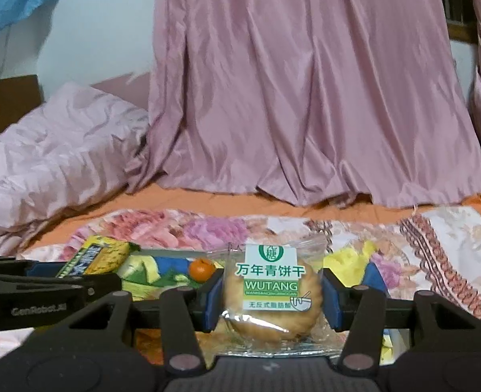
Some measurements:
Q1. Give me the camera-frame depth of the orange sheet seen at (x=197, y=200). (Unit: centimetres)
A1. 78.8

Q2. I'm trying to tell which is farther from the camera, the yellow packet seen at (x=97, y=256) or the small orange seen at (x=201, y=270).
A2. small orange

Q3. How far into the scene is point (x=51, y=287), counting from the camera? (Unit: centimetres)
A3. 12.7

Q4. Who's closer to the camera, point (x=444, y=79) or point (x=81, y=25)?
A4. point (x=444, y=79)

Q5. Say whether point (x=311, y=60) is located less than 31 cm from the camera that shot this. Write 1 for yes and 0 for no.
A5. 0

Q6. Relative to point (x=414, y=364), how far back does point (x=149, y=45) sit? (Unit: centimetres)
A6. 114.8

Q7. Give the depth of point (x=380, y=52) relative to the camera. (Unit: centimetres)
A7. 72.0

